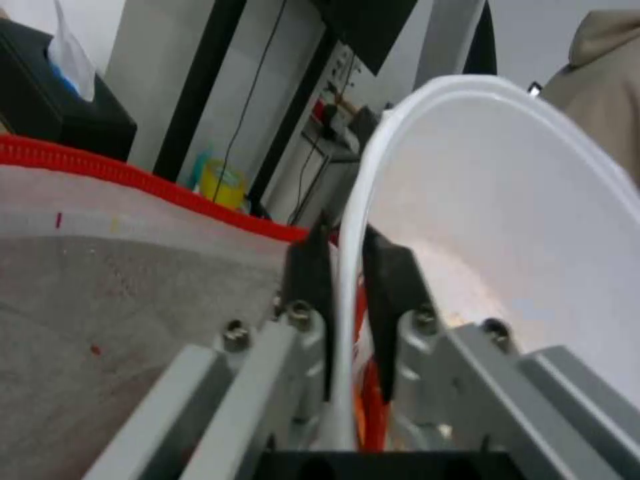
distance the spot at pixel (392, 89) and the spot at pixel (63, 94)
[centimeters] 225.8
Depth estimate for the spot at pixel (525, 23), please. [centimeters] 200.6
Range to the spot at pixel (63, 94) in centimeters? 50.0
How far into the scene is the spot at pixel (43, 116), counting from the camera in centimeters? 47.6
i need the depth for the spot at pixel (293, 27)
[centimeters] 98.9
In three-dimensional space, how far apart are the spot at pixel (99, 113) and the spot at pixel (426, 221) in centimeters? 55.5
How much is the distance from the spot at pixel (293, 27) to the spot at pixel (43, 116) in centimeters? 70.4
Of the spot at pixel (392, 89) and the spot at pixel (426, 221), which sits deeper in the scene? spot at pixel (392, 89)
